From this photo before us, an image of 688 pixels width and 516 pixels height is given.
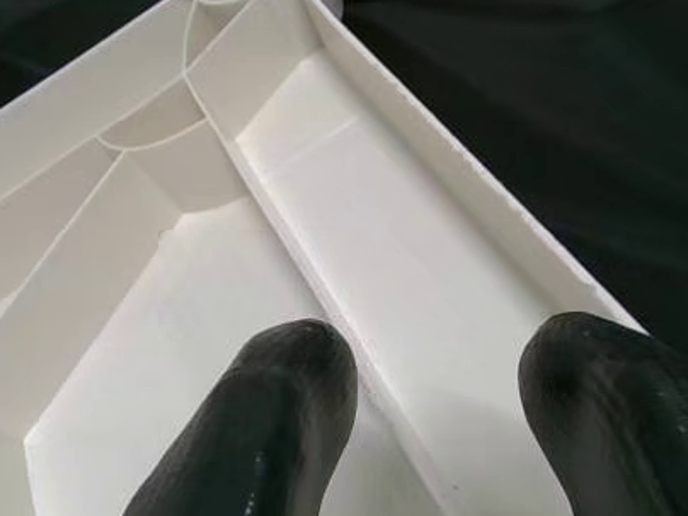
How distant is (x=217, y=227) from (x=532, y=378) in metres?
0.167

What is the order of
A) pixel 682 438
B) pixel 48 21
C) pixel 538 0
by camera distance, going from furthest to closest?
pixel 48 21 > pixel 538 0 > pixel 682 438

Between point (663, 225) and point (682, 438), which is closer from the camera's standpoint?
point (682, 438)

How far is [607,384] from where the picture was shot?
71 millimetres

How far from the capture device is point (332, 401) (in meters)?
0.087

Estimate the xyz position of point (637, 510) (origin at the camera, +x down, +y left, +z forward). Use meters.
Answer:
(0.023, -0.027, 0.060)

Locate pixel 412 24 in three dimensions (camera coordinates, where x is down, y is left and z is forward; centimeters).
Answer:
(-8.0, -2.4, 24.3)

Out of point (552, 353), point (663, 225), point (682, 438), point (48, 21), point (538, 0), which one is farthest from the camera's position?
point (48, 21)

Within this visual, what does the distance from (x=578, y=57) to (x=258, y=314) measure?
0.122 metres

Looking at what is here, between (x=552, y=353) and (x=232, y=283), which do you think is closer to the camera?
(x=552, y=353)

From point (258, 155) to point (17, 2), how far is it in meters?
0.227

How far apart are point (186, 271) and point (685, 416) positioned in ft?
0.620

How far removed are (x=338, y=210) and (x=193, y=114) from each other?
7.9cm

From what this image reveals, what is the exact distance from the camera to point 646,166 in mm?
173

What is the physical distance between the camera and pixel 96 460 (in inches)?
7.79

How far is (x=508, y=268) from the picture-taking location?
169 millimetres

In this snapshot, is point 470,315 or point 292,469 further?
point 470,315

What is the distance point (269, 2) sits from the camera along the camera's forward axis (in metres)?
0.237

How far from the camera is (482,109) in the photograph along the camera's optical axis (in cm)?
20.2

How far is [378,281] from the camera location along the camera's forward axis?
188mm

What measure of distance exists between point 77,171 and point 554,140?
158 mm

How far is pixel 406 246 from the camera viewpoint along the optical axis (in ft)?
0.623

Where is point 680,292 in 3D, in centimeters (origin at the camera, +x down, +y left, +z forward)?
(0.8, -7.6, 15.1)
